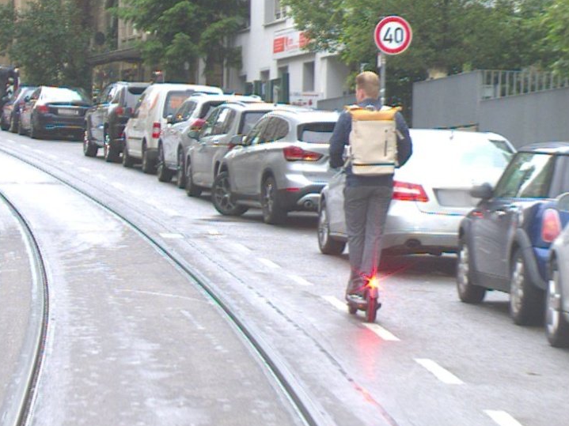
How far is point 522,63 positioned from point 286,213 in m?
12.9

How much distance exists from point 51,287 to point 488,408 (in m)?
9.74

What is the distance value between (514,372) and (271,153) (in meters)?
22.2

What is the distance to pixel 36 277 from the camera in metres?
25.2

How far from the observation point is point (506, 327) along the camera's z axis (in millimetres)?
20681

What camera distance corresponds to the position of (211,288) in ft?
78.9

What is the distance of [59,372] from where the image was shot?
1601 centimetres

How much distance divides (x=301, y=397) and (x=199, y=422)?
1.28 m

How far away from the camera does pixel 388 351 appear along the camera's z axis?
17798mm

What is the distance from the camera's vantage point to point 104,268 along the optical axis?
27.0m

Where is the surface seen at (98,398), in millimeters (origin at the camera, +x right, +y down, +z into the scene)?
(-990, 982, 14447)

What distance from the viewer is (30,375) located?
1577 cm

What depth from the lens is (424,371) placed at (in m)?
16.5

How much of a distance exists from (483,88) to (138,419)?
31296mm

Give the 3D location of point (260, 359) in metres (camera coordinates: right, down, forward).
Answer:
(-0.15, 0.92, 17.26)

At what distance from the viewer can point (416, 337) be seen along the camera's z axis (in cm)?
1933

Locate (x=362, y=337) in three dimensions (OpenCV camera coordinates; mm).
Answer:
(550, 863, 19044)
